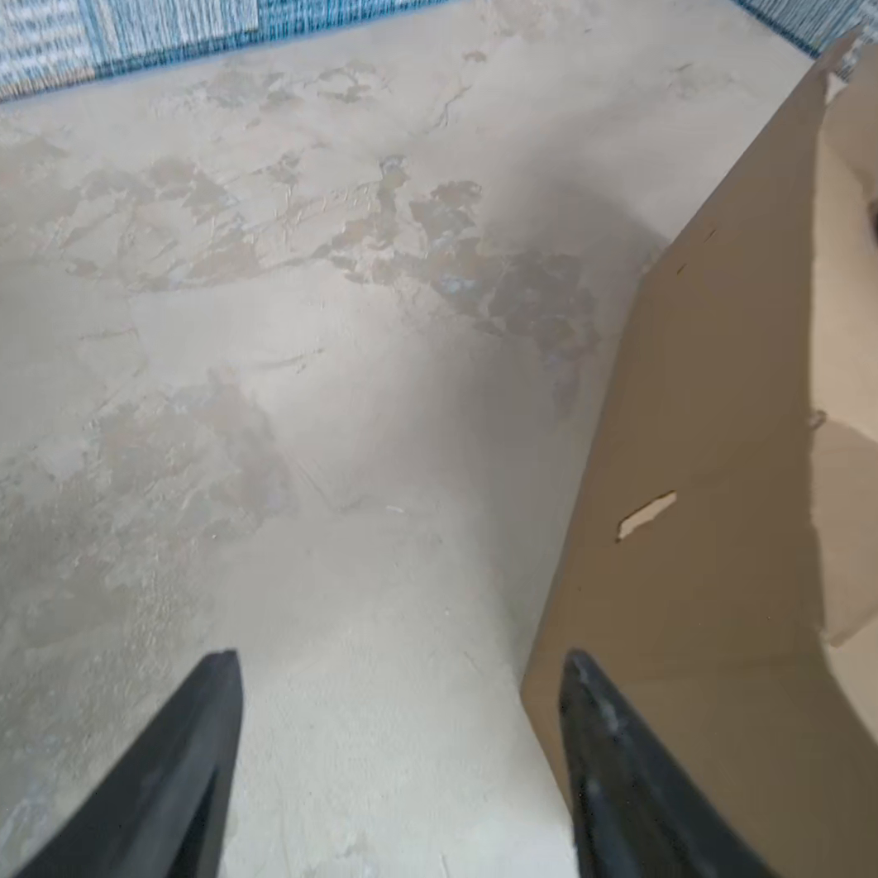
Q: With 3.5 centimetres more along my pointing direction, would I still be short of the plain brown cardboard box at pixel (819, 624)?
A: no
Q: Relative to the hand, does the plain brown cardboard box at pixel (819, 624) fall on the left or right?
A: right
